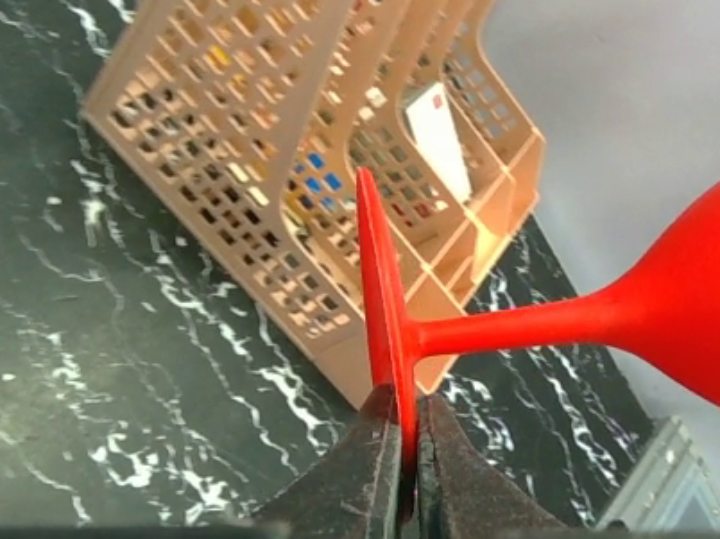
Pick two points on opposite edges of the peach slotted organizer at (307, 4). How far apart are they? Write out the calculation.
Physical span ~ 33.8 cm
Edges: (93, 124), (490, 144)
Span in pixels = sqrt((490 - 93)**2 + (144 - 124)**2) = 398 px
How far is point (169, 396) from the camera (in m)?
0.49
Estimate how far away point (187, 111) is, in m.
0.46
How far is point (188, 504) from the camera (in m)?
0.48
